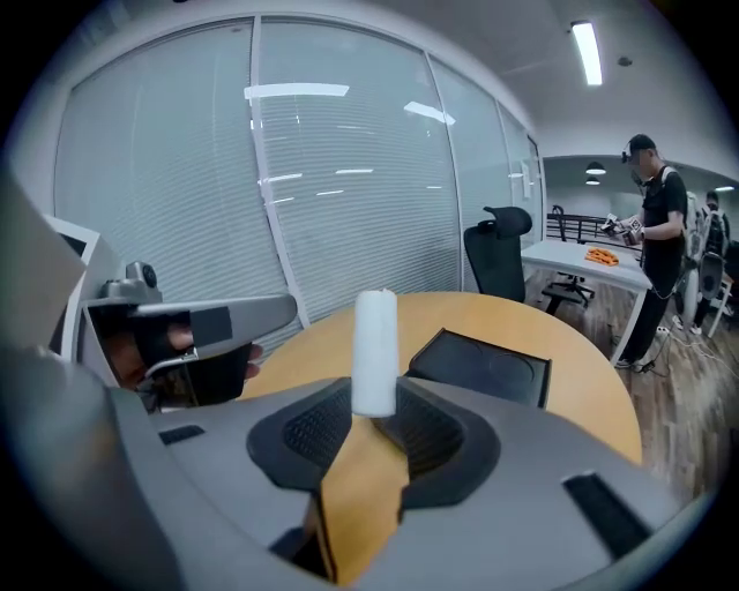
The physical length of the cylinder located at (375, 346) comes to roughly 9.0 centimetres.
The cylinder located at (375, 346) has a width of 3.1 centimetres.
